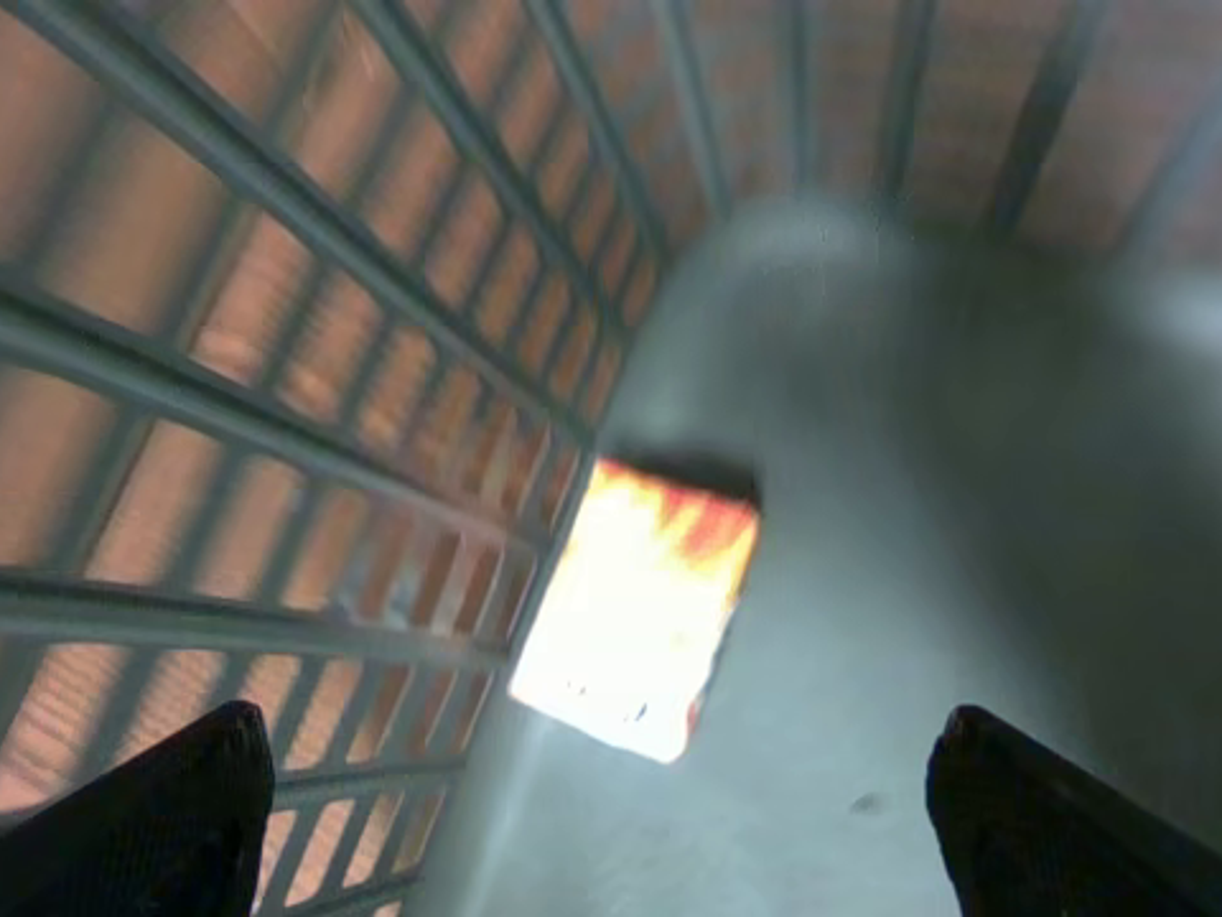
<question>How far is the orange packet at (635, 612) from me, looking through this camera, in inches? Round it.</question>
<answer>Depth: 9 inches.</answer>
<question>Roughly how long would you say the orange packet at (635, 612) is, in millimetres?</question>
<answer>That's around 75 millimetres.</answer>
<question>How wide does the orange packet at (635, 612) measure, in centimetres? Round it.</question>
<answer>About 5 centimetres.</answer>
